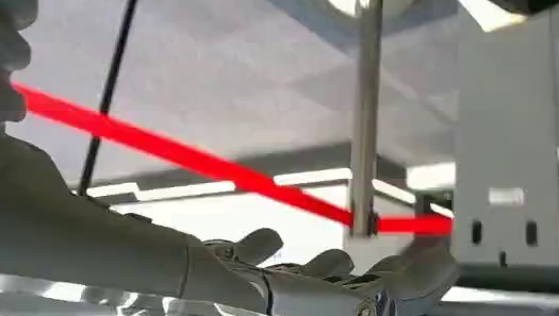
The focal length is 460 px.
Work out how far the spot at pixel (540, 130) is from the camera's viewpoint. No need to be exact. 89cm
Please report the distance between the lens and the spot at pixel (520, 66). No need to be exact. 97cm
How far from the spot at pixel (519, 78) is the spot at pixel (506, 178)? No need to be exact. 24cm
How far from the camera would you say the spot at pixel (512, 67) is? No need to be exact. 98cm
